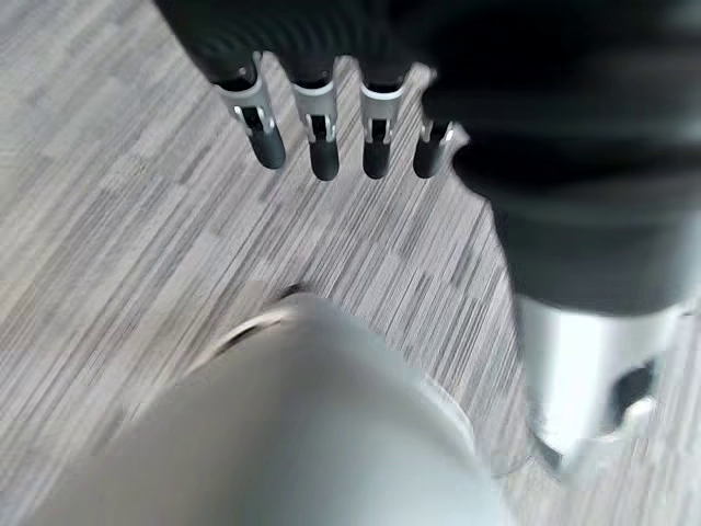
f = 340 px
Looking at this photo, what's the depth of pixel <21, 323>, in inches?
Depth: 22.1 in.
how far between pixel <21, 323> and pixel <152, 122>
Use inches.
Somewhere around 16.7 in.
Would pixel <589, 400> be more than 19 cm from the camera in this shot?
no
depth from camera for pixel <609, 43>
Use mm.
Around 73 mm.
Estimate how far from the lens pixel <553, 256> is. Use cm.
7.8 cm, roughly.
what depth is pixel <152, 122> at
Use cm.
Looks like 67.2 cm.
